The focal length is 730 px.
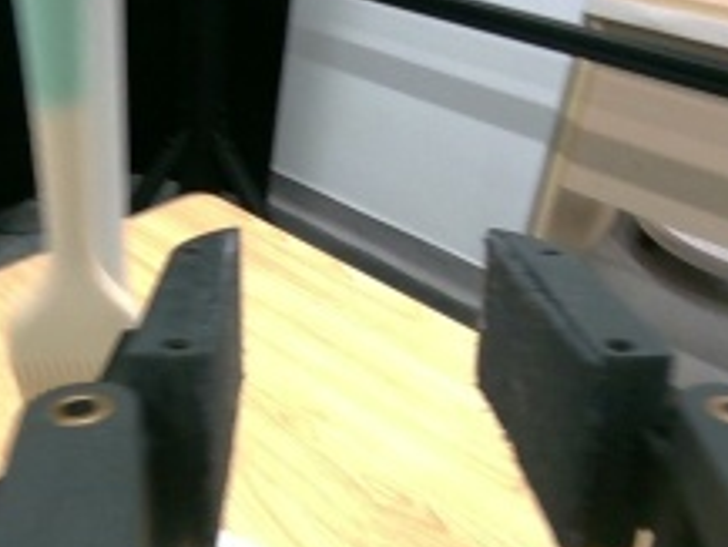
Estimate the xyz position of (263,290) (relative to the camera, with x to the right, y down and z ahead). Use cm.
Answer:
(-8.9, 1.4, 63.1)

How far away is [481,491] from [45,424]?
44.4cm

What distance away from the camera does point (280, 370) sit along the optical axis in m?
0.548

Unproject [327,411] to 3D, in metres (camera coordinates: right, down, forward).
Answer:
(-0.027, 0.096, 0.518)

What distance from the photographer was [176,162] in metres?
1.687

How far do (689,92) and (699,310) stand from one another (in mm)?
667

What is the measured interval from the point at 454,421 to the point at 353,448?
8.0cm

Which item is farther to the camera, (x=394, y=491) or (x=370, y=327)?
(x=370, y=327)

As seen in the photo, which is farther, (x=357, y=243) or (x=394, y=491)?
(x=357, y=243)

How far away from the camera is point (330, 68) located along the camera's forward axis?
179.2cm

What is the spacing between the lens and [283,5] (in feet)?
4.810

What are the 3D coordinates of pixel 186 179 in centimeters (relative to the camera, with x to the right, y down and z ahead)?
(-43.2, -22.8, 172.9)

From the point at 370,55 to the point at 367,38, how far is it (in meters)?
0.039

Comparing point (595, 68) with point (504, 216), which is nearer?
point (595, 68)

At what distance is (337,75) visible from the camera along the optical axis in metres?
1.787

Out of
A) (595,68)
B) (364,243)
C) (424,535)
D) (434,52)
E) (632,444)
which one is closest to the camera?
(632,444)

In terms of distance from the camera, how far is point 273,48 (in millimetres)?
1518

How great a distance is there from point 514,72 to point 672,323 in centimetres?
70.5

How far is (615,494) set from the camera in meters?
0.079

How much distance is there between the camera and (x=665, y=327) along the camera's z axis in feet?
5.665

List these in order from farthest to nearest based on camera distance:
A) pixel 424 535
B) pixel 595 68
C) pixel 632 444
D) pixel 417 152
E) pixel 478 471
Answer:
pixel 417 152 > pixel 595 68 > pixel 478 471 > pixel 424 535 > pixel 632 444

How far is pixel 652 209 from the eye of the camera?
1451mm

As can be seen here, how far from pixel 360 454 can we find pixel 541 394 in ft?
1.369
